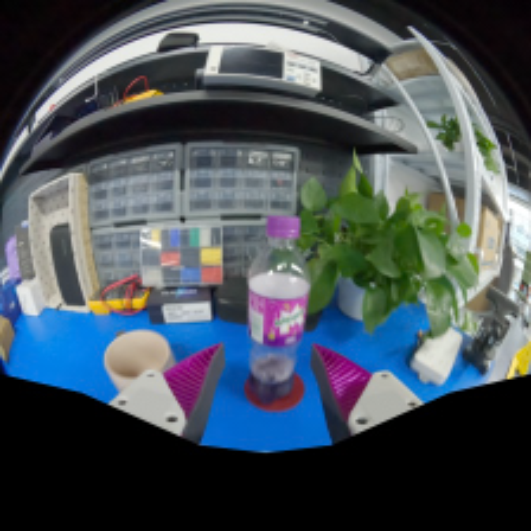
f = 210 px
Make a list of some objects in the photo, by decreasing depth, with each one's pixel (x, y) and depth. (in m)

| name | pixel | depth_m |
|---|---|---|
| colorful component box | [171, 257] | 0.422 |
| cardboard box | [188, 304] | 0.387 |
| red round coaster | [292, 399] | 0.238 |
| beige cup | [131, 354] | 0.225 |
| green potted plant | [404, 254] | 0.223 |
| plastic bottle | [278, 278] | 0.166 |

